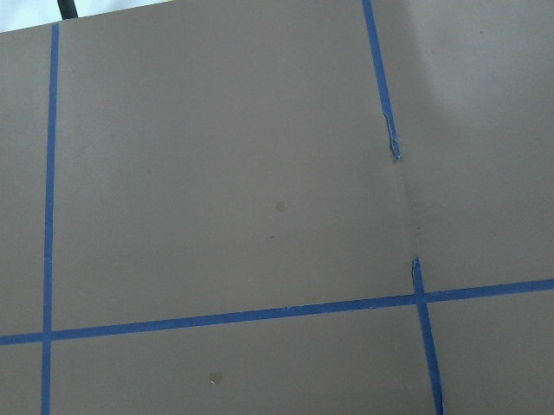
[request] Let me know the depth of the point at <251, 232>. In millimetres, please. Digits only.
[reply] 440
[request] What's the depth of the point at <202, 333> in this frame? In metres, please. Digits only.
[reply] 0.424
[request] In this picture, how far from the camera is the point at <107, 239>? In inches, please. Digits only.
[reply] 18.1
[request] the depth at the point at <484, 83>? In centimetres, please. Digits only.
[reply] 44.3
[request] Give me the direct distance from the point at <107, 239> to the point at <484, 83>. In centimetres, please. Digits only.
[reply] 45.6
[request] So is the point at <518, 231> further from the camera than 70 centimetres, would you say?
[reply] no
